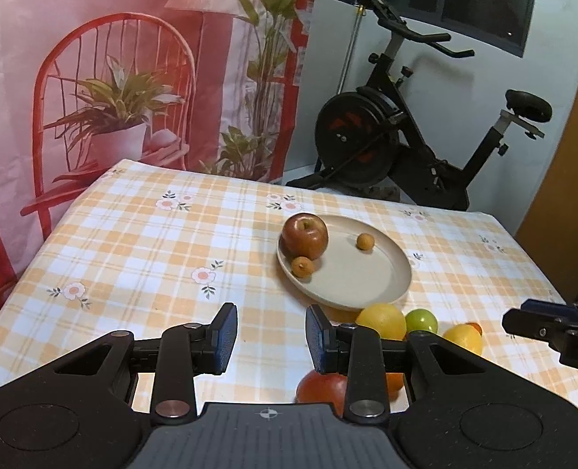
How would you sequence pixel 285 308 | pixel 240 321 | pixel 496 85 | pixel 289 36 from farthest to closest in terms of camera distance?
1. pixel 496 85
2. pixel 289 36
3. pixel 285 308
4. pixel 240 321

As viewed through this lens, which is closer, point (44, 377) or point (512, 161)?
point (44, 377)

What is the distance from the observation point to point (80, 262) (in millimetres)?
376

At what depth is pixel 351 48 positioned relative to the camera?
162.8 cm

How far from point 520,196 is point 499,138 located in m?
0.40

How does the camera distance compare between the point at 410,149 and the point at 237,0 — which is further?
the point at 410,149

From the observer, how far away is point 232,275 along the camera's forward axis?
1.376 feet

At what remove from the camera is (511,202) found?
1325 mm

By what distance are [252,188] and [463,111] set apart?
50.31 inches

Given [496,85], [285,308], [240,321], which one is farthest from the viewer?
[496,85]

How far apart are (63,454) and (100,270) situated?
0.39m

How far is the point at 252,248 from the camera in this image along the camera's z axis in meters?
0.47

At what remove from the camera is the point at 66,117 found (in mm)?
491

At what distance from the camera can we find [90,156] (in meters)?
0.58

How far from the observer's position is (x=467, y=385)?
6.3 cm

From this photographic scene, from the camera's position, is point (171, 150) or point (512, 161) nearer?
point (171, 150)

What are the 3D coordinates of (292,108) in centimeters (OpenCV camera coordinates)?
(1.6, -45.6, 113.8)

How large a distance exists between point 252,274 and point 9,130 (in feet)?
1.61

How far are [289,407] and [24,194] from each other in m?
0.66

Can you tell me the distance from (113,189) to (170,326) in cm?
32.3

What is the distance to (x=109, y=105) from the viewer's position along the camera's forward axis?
1.836 ft

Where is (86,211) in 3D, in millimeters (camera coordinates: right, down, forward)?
(-326, -37, 463)

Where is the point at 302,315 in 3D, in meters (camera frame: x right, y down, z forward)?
(0.017, 0.097, 0.387)
